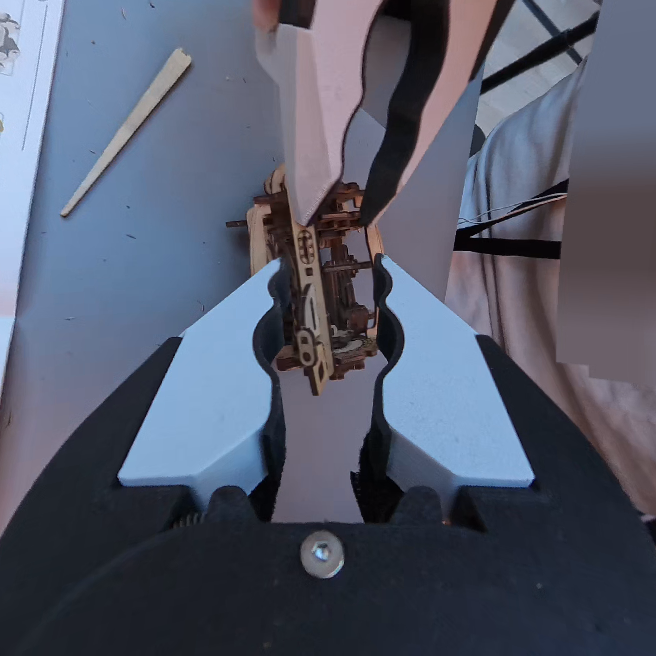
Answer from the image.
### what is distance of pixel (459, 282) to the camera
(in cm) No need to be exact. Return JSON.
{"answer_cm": 34}

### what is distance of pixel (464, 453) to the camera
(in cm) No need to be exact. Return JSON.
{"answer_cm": 7}

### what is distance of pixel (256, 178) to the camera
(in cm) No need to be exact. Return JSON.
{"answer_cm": 21}

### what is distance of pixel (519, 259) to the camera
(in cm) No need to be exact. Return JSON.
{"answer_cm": 30}

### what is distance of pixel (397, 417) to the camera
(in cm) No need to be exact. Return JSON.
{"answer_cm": 7}

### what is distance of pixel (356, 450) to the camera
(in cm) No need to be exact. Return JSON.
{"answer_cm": 26}

